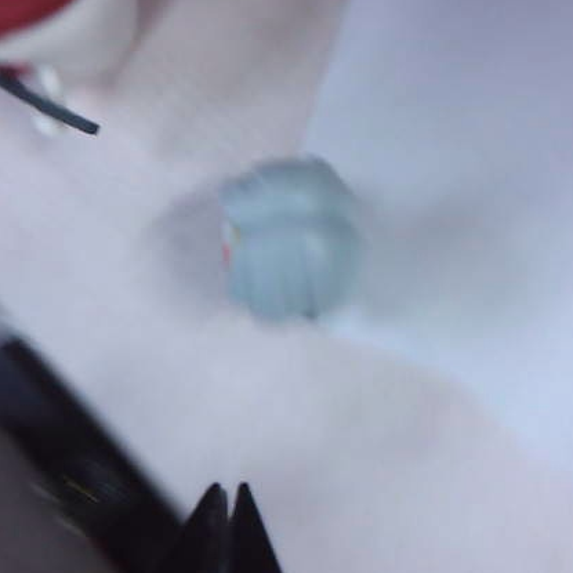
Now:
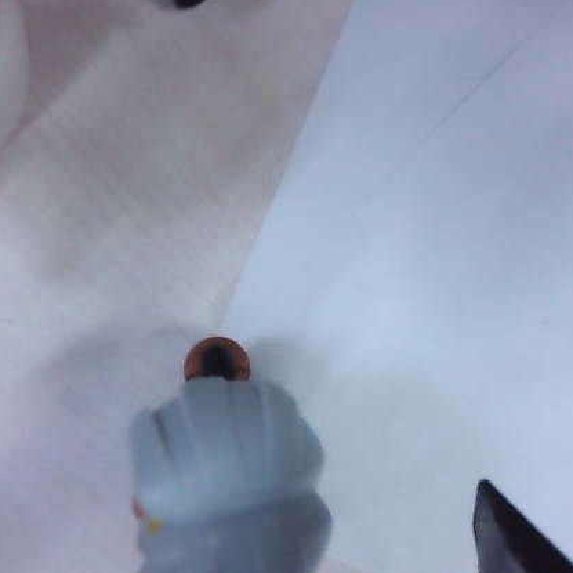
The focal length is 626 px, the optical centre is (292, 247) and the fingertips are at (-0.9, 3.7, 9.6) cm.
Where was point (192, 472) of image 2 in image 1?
[262, 198]
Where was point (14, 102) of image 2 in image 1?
[128, 15]
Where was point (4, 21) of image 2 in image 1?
out of view
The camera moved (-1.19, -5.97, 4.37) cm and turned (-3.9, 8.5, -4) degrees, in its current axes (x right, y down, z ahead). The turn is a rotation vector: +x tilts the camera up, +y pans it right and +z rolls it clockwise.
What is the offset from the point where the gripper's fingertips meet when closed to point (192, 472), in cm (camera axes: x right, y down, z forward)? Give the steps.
Same point in image 1: (262, 198)
Lens distortion: small
Without the rotation = (262, 198) rotated by (3.9, -8.5, 4) degrees = (172, 148)
Parallax in y = 148 - 472 = -324 px
Pixels from centre = 148 - 247 = -99 px
Depth = (focal length * move down - pixels from centre * move ahead) / parallax = (626 * (-5.97) - (-99) * 4.37) / (-324) = (-3737.22 - (-432.63)) / (-324) = -3304.59 / (-324) = 10.2 cm
Right of the camera = (x - centre x) * depth / focal length = (192 - 292) * 10.2 / 626 = -1.6 cm
Down from the camera = (y - centre y) * depth / focal length = (472 - 247) * 10.2 / 626 = 3.7 cm
Offset = (right, down, depth) - fingertips = (-1.6, 3.7, 10.2) - (-0.9, 3.7, 9.6) = (-0.7, 0.0, 0.6) cm
Between the fingers? maybe
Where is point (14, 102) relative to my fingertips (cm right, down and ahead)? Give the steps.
Same point in image 1: (128, 15)
Lens distortion: small
Without the rotation = (128, 15) rotated by (3.9, -8.5, 4) degrees = (37, -64)
Parallax in y = -64 - 102 = -166 px
Pixels from centre = -64 - 247 = -311 px
Depth = (focal length * move down - pixels from centre * move ahead) / parallax = (626 * (-5.97) - (-311) * 4.37) / (-166) = (-3737.22 - (-1359.07)) / (-166) = -2378.15 / (-166) = 14.3 cm
Right of the camera = (x - centre x) * depth / focal length = (14 - 292) * 14.3 / 626 = -6.4 cm
Down from the camera = (y - centre y) * depth / focal length = (102 - 247) * 14.3 / 626 = -3.3 cm
Offset = (right, down, depth) - fingertips = (-6.4, -3.3, 14.3) - (-0.9, 3.7, 9.6) = (-5.5, -7.0, 4.7) cm
Between the fingers? no
